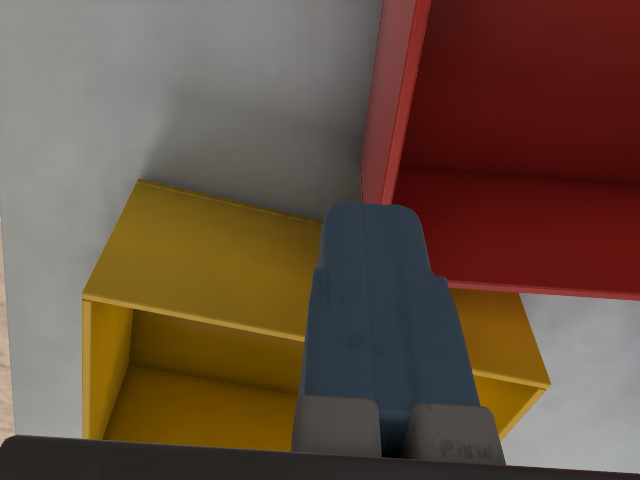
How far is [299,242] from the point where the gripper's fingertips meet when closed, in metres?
0.141

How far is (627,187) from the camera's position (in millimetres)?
265

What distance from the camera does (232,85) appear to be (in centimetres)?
24.3

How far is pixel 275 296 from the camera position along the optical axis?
9.41 inches

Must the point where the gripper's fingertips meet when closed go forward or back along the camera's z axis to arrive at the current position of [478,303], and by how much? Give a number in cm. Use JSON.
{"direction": "forward", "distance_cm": 14.1}

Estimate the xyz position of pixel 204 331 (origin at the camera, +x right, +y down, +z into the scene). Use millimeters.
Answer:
(-71, 56, 341)

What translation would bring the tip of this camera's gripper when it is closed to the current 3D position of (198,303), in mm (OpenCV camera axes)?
(-59, 19, 94)

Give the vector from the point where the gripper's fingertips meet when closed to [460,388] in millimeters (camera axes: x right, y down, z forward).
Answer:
(11, 15, -49)

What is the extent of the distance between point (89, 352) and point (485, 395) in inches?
7.65

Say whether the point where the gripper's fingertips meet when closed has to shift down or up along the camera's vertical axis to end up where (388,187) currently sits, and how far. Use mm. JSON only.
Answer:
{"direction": "up", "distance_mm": 23}

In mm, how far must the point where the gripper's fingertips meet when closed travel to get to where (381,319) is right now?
39

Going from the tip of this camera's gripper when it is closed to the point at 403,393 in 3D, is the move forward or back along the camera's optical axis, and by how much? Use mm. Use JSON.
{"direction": "back", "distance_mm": 49}

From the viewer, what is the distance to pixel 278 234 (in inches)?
10.66

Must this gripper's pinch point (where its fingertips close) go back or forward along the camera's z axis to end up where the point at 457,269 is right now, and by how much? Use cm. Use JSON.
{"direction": "forward", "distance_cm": 8.0}

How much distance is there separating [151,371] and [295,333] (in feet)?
0.576

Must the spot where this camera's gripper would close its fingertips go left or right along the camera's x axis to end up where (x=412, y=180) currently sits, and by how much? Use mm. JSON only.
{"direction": "right", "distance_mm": 33}

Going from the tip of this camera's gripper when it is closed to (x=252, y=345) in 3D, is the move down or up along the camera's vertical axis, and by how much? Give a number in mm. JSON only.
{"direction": "down", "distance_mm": 59}

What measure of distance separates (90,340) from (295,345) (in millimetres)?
143

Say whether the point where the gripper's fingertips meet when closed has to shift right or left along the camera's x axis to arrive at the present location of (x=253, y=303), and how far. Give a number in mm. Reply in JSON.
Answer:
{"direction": "left", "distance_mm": 37}

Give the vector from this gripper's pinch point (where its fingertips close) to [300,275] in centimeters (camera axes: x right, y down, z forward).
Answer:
(-1.8, 1.0, 12.2)
